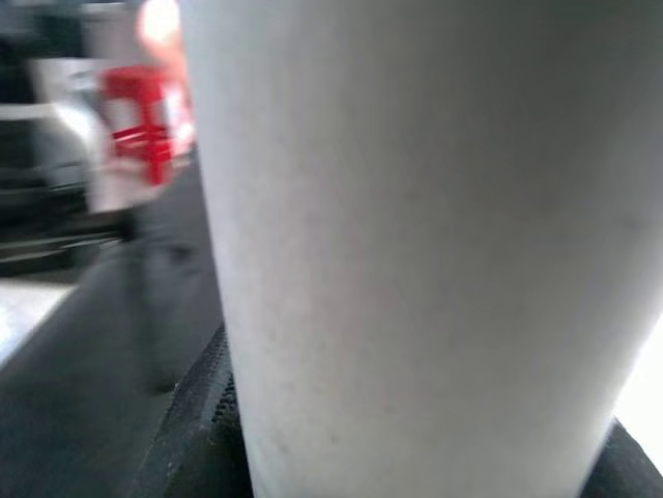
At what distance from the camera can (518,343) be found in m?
0.050

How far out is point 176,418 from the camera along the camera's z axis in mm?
64

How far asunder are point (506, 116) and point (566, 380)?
0.114 feet

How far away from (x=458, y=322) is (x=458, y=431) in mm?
18

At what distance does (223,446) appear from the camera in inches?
2.43

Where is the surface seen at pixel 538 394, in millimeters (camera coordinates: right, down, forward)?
(27, 19, 54)

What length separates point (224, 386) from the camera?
0.067 meters

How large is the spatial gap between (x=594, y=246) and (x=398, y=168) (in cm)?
2.4

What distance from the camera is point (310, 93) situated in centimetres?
4.5

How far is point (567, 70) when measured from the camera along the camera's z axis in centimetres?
4.2

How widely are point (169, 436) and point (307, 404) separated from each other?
0.070 ft

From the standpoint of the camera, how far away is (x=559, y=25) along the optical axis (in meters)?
0.041

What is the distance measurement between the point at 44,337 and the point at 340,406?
179 mm

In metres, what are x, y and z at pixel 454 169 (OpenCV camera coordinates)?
(0.013, -0.008, 0.044)

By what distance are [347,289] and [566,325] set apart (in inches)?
1.04

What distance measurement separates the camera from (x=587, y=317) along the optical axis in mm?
50

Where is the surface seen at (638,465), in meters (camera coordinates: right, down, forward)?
(0.046, 0.033, 0.063)

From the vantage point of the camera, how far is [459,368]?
0.053 m
